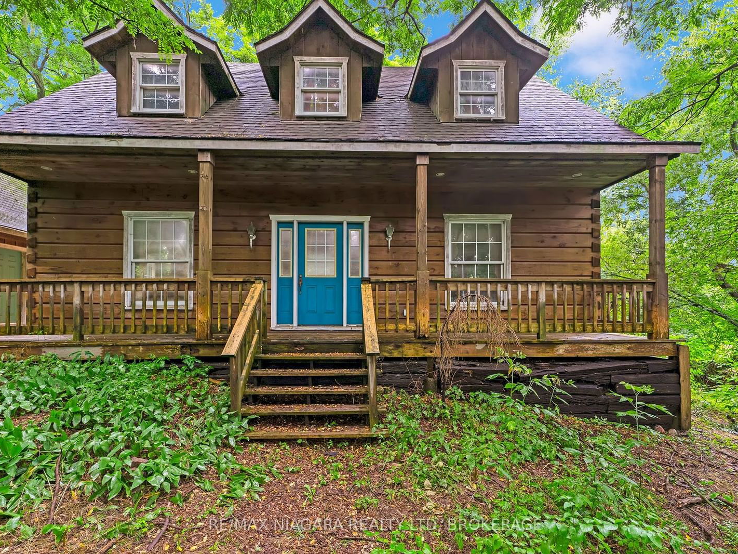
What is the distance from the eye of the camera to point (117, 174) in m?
6.08

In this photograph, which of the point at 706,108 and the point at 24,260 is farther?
the point at 24,260

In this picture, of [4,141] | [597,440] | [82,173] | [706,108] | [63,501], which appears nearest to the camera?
[63,501]

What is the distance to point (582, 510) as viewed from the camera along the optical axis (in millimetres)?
2888

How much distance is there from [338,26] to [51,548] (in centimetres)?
745

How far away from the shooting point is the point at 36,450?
9.69 ft

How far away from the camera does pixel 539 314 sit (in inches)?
194

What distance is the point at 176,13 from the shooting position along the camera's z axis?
645 centimetres

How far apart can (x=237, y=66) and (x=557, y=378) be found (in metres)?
9.24

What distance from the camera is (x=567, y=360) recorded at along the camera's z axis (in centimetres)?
501

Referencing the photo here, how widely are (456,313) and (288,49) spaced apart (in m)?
5.58

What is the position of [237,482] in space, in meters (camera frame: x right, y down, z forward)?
(-1.10, 1.72, 2.98)

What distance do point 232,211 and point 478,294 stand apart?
194 inches

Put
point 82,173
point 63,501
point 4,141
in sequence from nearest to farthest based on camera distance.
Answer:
point 63,501 < point 4,141 < point 82,173

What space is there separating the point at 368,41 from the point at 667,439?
25.0 ft

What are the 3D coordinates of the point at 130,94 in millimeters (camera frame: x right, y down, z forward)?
(-4179, -3192, 6267)

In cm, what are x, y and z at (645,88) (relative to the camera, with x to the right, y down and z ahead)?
(729, -496, 912)

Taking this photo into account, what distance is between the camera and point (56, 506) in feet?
8.51

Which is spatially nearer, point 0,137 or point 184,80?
point 0,137

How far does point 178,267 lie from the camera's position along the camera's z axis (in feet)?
22.3

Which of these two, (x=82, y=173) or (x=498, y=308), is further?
(x=82, y=173)

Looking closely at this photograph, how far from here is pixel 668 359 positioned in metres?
4.92

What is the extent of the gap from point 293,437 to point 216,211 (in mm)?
4792
